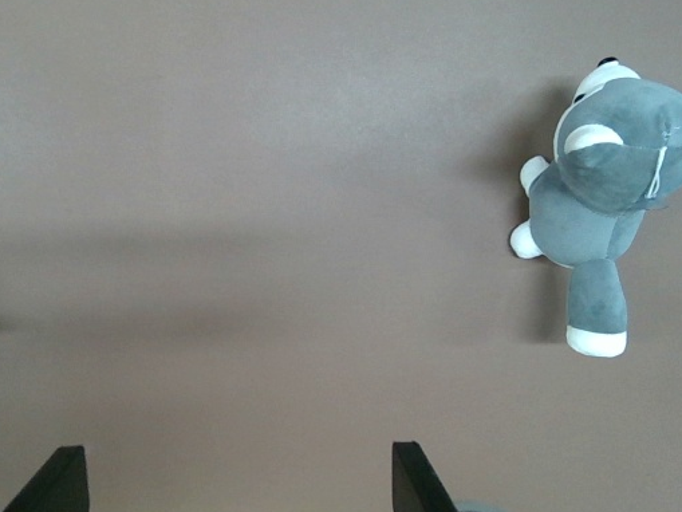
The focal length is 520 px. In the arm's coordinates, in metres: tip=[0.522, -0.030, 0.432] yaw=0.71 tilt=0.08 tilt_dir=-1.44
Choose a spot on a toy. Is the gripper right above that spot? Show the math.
Toy: pixel (627, 137)
Going straight down, the gripper lands at: (278, 246)
Error right in the picture ≈ 0.292 m
Error up in the picture ≈ 0.111 m
Picture right, in the arm's axes = (cos(yaw), sin(yaw)) = (cos(0.71), sin(0.71)) = (0.758, 0.652)
Picture up, in the arm's axes = (-sin(yaw), cos(yaw)) = (-0.652, 0.758)
Move = error right * picture right + error up * picture up = 0.292 * (0.758, 0.652) + 0.111 * (-0.652, 0.758) = (0.149, 0.275) m
New position = tip + move = (0.522, -0.030) + (0.149, 0.275) = (0.671, 0.245) m
Distance to move = sqrt(0.149^2 + 0.275^2) = 0.313 m
Lined up (within 0.02 m)? 0.313 >= 0.02, so no
